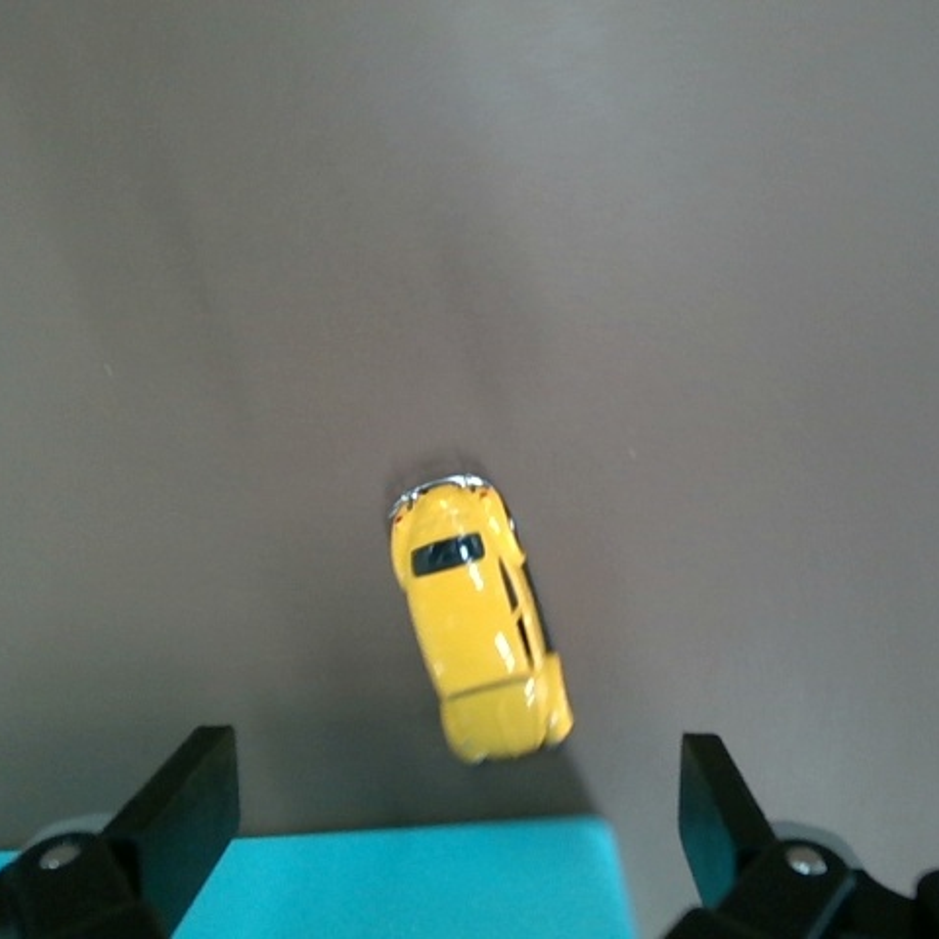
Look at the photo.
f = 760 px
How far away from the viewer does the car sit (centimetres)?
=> 26.2
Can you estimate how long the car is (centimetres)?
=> 10.6
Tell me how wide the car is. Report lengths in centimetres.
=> 4.6
